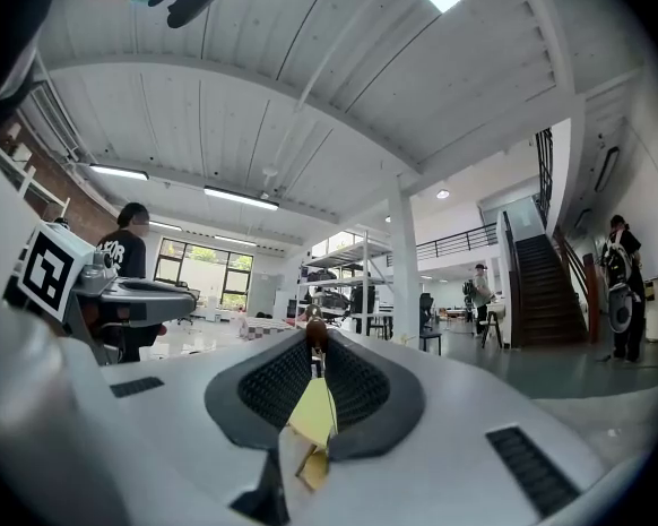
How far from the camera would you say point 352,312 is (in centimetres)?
191.0

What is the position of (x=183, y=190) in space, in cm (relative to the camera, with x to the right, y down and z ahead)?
(-281.6, -136.3, 250.1)

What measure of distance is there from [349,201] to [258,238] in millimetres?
2857

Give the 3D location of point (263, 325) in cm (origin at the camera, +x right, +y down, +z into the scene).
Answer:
(-82.2, 80.5, 204.8)

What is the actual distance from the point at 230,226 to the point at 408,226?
4155 millimetres

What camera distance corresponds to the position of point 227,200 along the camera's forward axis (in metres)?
2.954

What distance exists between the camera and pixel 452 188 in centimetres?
520.4

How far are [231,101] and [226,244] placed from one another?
16.040ft

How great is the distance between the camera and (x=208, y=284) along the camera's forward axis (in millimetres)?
4991

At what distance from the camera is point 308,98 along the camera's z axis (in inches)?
43.54

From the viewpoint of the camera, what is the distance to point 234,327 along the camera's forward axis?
4.599 meters

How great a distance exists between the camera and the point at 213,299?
5030 millimetres

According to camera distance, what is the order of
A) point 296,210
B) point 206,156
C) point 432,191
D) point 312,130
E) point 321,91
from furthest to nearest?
point 432,191, point 296,210, point 206,156, point 312,130, point 321,91

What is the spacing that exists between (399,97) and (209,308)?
6749 mm

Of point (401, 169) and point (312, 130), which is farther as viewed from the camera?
point (401, 169)

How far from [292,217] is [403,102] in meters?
3.026

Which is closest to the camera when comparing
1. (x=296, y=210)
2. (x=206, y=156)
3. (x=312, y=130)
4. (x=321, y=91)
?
(x=321, y=91)

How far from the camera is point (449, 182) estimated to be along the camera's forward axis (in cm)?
504.3

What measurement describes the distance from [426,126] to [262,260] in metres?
5.602

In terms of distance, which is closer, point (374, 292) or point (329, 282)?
point (374, 292)

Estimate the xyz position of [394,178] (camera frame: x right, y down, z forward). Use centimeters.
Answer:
(94.5, -120.3, 220.2)

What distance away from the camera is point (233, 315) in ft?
17.307

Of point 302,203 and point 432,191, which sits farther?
point 432,191
